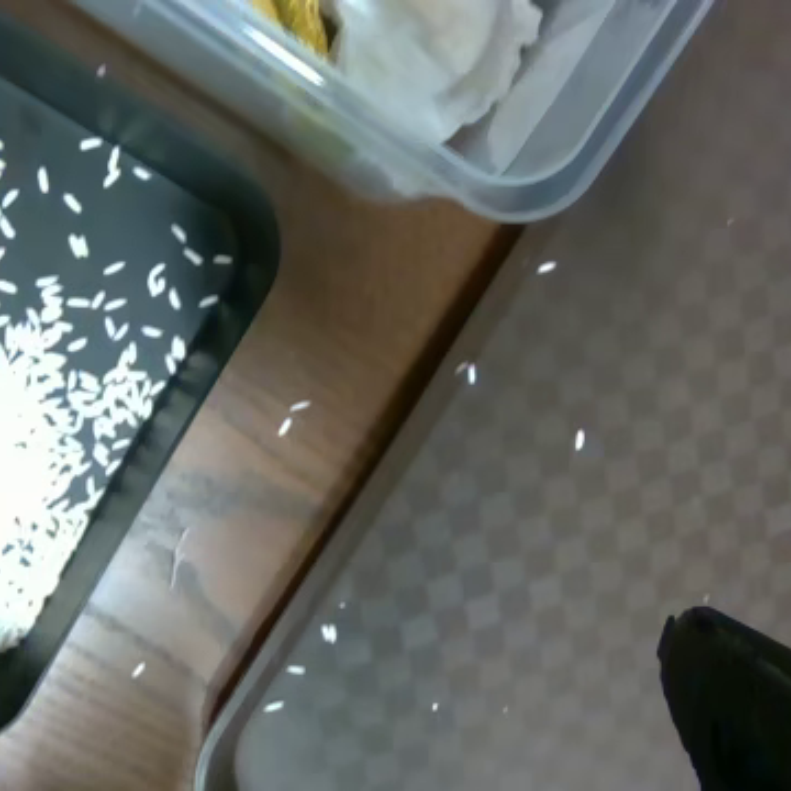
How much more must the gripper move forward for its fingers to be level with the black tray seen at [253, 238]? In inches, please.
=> 6.2 inches
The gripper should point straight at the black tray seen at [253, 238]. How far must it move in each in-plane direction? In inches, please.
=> left 0.9 inches / up 0.7 inches
